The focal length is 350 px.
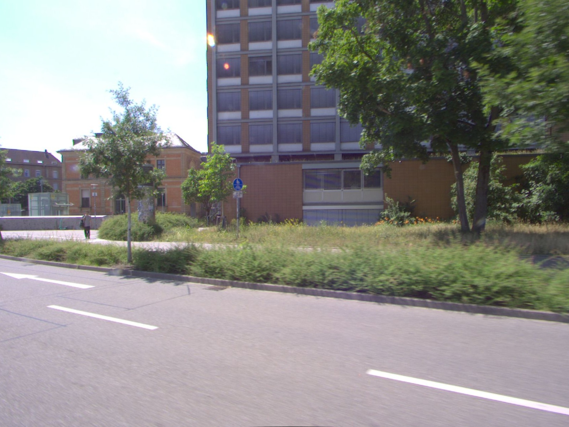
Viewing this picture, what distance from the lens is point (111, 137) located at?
10.8 meters

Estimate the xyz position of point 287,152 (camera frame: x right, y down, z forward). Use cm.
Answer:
(32, -645, 3839)

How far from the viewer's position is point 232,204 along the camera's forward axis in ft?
88.0

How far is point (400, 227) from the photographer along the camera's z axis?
19711 millimetres

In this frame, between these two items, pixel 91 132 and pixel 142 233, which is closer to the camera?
pixel 91 132

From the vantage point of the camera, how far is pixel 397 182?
24512mm

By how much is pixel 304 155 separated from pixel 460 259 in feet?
107

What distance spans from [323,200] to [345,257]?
18507mm

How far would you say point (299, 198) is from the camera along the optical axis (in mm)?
25839

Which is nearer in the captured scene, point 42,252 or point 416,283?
point 416,283

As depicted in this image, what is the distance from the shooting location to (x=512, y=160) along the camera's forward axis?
23106 millimetres

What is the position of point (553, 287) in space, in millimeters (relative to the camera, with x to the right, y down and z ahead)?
(4575, 1210, 5825)

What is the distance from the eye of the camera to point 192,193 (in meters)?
35.0

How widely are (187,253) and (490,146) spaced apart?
11186 mm

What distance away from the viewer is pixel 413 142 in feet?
40.9

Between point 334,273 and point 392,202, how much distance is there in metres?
17.6

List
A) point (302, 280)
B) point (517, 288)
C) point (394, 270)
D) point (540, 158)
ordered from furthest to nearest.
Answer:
point (540, 158), point (302, 280), point (394, 270), point (517, 288)

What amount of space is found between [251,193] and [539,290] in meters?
22.2

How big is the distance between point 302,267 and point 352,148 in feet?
104

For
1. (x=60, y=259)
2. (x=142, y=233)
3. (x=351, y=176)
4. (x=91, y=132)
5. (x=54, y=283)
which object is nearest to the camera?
(x=54, y=283)

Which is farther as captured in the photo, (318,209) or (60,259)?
(318,209)

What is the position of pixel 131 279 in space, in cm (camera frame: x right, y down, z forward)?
(-403, 166, 924)

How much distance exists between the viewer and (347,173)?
2819 centimetres
